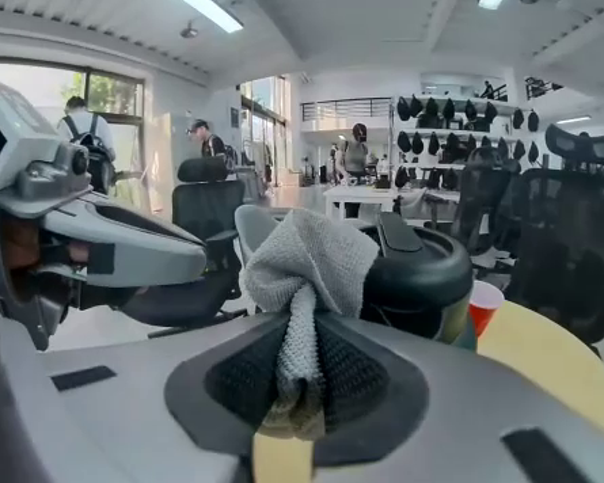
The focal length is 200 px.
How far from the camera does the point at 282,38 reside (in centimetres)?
186.7

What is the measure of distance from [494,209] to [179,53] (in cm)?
445.1

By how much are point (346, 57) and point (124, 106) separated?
353.8cm

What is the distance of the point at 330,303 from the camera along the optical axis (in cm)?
10.8

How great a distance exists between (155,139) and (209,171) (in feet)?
7.50

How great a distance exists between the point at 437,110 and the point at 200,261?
9.578 feet

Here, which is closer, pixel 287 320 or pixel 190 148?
pixel 287 320

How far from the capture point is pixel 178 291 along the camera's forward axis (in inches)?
36.50

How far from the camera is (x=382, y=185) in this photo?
6.303ft

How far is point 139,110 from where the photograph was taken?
7.690 ft

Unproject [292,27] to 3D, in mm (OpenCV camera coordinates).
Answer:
(-138, -2786, 1843)

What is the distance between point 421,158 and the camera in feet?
7.25

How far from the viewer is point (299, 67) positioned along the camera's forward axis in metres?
2.61

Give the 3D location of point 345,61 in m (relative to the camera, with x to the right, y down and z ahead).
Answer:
(0.677, -2.740, 2.401)

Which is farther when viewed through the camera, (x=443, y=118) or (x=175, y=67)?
(x=175, y=67)

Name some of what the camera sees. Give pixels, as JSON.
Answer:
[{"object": "cloth", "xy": [311, 251]}, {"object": "kettle", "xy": [424, 280]}]

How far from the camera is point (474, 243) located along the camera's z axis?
1341 mm

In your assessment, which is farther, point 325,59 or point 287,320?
point 325,59
